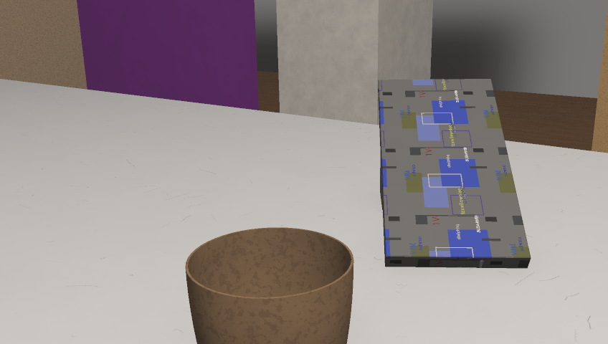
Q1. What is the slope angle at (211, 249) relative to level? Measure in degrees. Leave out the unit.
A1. 89

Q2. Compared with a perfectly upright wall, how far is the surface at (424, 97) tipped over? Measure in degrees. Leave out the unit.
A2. 59

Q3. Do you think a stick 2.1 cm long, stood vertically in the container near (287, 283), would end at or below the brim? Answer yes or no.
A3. yes

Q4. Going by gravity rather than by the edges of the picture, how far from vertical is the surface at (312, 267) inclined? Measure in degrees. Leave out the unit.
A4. 4

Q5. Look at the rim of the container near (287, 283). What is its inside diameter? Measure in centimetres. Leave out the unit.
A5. 7.8

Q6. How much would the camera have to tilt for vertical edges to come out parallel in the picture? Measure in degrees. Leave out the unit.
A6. 17

